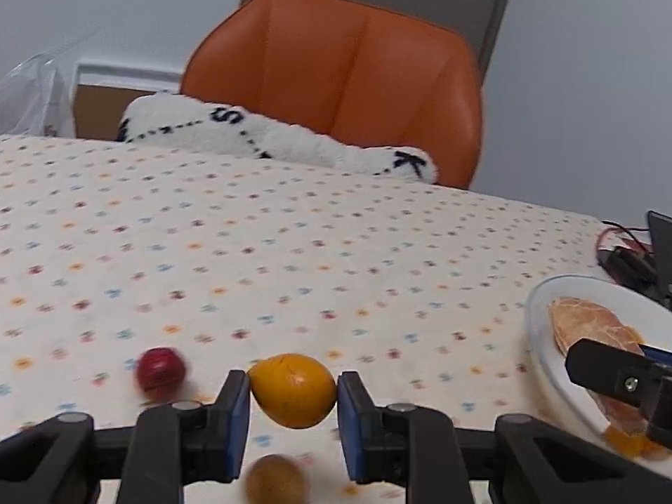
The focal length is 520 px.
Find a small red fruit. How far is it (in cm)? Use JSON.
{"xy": [161, 368], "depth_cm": 21.7}
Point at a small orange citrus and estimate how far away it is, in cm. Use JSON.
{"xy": [291, 389], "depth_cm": 15.0}
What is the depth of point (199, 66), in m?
0.765
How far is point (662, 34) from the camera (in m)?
0.925
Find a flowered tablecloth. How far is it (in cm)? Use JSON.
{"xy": [175, 254], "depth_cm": 32.8}
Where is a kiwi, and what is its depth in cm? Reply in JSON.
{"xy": [275, 485], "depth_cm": 19.8}
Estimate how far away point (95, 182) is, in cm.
38.9
